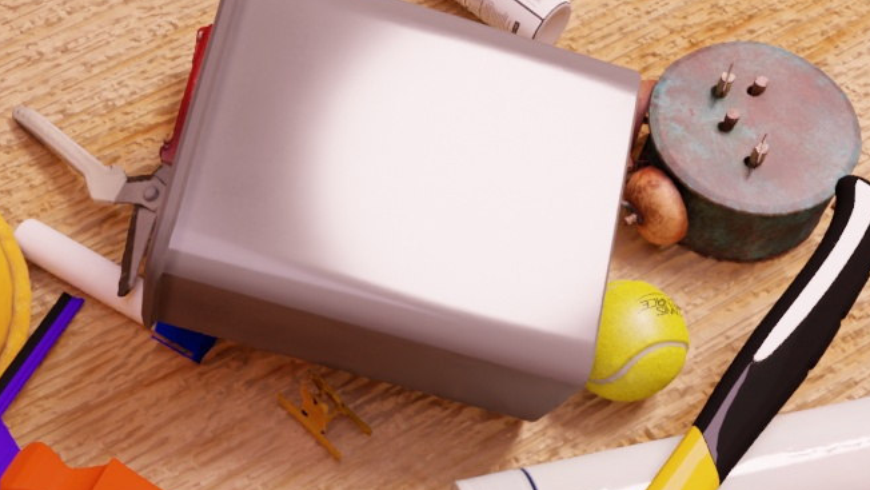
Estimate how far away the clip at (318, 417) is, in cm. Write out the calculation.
Edges: (277, 393), (340, 459)
Actual size across the view ≈ 4.9 cm
Apparent size = √((340 − 277)² + (459 − 393)²) = 91 px
Focal length ≈ 1220 px
Distance from the camera = focal length × actual size / apparent size = 1220 × 4.9 / 91 = 65.7 cm
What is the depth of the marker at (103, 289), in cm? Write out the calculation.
Edges: (15, 227), (210, 348)
Actual size across the view ≈ 13.3 cm
Apparent size = √((210 − 15)² + (348 − 227)²) = 229 px
Distance from the camera = focal length × actual size / apparent size = 1220 × 13.3 / 229 = 70.9 cm
